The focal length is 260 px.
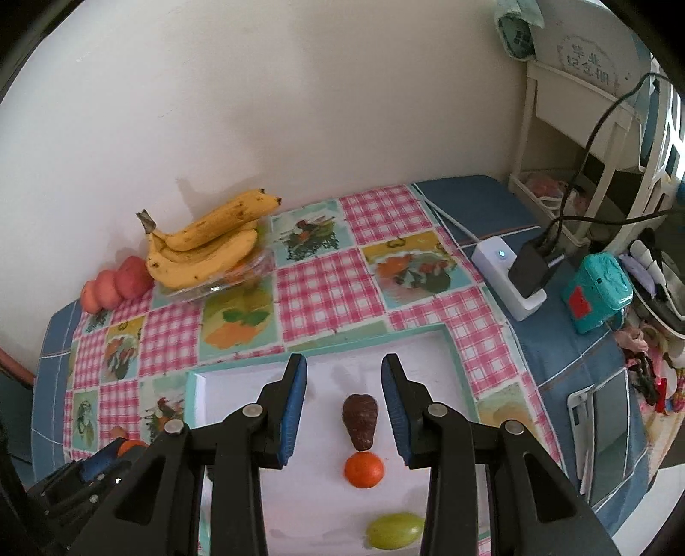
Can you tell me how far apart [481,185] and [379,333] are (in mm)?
372

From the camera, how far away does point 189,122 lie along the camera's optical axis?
278 millimetres

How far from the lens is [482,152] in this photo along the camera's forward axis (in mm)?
410

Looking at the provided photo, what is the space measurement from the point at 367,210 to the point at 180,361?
360 mm

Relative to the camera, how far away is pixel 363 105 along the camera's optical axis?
32.3 cm

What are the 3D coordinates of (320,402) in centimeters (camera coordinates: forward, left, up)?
(25.2, 2.1, -11.1)

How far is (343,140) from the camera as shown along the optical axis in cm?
36.4

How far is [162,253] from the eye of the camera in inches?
12.32

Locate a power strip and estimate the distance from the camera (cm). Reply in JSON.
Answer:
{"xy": [510, 274], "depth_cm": 26.9}

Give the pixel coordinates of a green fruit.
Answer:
[395, 530]

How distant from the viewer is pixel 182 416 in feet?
0.853

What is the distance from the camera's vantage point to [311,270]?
35.7 centimetres

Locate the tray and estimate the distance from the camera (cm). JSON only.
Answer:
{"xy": [223, 398], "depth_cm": 26.4}

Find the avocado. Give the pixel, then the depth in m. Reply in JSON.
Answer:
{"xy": [361, 420], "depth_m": 0.206}

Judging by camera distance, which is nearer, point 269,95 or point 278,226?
point 269,95

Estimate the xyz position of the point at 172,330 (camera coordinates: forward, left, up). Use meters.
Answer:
(0.329, 0.249, -0.054)

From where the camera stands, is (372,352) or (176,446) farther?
(372,352)

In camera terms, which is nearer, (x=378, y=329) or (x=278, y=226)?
(x=378, y=329)

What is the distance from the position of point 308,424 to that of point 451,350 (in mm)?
162

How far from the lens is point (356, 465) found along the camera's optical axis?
0.192 metres

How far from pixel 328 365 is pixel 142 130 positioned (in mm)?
437

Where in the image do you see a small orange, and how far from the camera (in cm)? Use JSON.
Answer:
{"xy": [364, 469], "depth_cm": 18.6}
